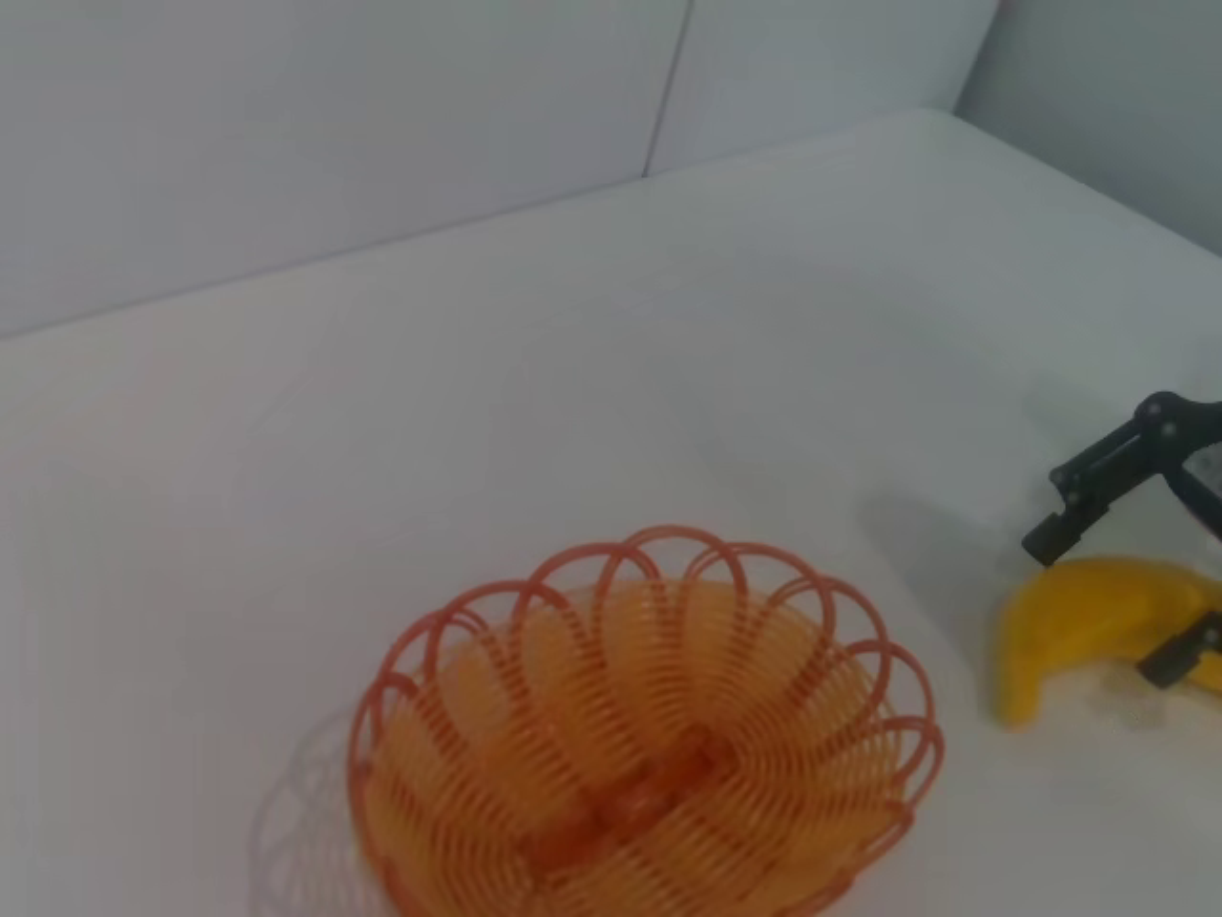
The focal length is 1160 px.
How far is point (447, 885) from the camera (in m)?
0.312
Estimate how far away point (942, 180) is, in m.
0.805
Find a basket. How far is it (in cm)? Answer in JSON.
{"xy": [642, 740], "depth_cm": 36.5}
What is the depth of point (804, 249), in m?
0.674
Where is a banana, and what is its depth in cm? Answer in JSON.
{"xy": [1093, 610], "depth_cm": 43.2}
